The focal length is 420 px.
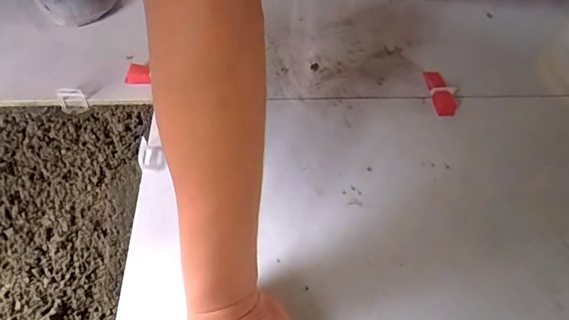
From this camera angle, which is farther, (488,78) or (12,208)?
(488,78)

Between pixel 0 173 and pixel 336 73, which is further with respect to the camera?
pixel 336 73

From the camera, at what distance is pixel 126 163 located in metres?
0.443

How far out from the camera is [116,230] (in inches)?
15.53

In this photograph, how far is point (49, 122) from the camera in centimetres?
46.3

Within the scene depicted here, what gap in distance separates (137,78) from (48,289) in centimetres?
25.5

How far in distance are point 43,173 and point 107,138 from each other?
0.236 ft

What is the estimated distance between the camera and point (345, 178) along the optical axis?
1.426 feet

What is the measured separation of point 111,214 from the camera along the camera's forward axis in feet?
1.324

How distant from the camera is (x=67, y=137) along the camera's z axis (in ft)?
1.482

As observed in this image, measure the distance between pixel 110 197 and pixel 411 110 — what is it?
348 mm

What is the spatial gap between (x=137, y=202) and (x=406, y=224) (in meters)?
0.264

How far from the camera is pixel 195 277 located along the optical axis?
293 mm

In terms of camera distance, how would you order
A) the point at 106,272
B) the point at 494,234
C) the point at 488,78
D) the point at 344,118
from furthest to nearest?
the point at 488,78 → the point at 344,118 → the point at 494,234 → the point at 106,272

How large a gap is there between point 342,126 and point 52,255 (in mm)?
320

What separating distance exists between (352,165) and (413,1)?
1.076 feet

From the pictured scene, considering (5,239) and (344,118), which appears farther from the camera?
(344,118)

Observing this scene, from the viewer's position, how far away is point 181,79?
236mm

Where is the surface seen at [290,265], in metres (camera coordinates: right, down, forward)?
(0.005, 0.095, 0.375)

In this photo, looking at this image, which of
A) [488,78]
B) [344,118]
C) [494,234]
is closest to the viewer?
[494,234]

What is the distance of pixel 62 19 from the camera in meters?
0.541

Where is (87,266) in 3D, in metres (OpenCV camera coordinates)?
(-0.175, 0.095, 0.370)

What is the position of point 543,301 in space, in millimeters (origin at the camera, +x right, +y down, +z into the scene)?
(233, 127, 374)
